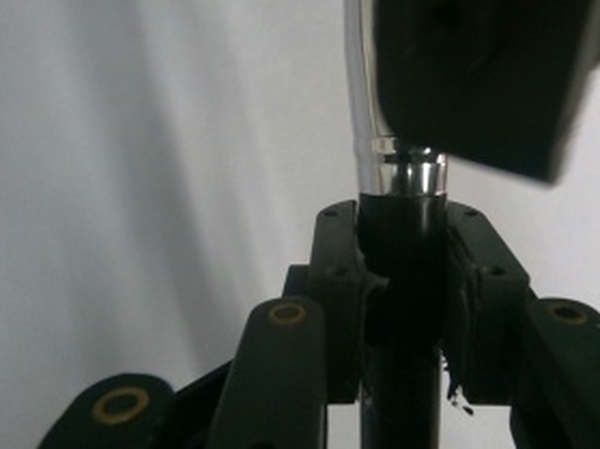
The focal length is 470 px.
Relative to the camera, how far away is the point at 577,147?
278 mm

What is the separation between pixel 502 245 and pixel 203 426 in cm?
5.9

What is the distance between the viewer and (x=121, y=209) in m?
0.137

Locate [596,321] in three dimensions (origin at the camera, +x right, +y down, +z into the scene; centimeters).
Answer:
(4.5, 1.5, 6.6)

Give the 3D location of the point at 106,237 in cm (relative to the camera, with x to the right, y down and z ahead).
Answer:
(-5.2, 0.3, 13.3)

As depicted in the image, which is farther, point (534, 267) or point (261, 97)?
point (534, 267)

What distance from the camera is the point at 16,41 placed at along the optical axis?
0.137 m

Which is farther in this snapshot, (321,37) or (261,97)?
(321,37)

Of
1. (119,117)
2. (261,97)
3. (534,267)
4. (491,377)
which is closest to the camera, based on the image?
(491,377)

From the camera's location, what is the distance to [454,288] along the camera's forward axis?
0.268ft

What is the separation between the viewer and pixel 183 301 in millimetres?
137

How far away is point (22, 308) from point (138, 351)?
0.093 feet

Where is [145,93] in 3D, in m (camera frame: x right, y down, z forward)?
(-0.047, -0.041, 0.150)

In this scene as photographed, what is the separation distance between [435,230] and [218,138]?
9.3 cm

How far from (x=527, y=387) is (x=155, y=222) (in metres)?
0.108

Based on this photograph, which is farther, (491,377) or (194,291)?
(194,291)

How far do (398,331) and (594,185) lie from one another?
0.835 ft

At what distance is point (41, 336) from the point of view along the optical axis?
11.9 cm

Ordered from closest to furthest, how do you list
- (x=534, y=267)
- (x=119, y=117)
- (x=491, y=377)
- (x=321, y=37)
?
(x=491, y=377) → (x=119, y=117) → (x=321, y=37) → (x=534, y=267)

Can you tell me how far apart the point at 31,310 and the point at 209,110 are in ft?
0.258

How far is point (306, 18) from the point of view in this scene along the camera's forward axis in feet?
0.636

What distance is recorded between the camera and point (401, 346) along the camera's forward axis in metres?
0.089

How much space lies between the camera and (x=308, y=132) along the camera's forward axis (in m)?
0.177
